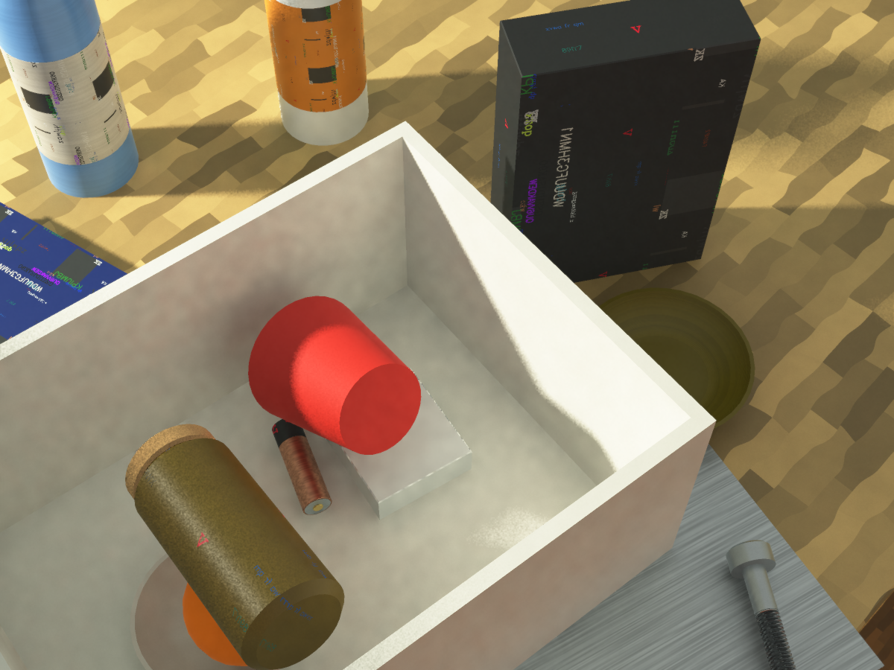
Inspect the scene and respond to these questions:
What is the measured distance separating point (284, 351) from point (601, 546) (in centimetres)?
24.1

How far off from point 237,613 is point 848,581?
0.423 m

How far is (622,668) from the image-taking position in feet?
2.716

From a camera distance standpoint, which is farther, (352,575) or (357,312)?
(357,312)

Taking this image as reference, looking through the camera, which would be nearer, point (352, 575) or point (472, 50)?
point (352, 575)

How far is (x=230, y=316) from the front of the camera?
2.879 feet

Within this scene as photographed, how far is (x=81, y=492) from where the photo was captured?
895 mm

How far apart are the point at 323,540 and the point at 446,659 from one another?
0.184 meters

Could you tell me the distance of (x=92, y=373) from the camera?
822 millimetres

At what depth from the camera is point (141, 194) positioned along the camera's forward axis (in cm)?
105.7

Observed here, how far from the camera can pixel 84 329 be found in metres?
0.788

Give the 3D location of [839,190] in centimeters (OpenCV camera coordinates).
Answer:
(32.7, -12.0, 106.3)

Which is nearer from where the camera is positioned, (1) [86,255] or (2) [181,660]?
(2) [181,660]

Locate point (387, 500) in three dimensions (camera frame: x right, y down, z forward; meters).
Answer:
(-0.041, 0.113, 0.867)

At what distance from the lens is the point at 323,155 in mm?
1082

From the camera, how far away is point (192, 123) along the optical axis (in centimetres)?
110.3

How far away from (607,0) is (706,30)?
382 mm
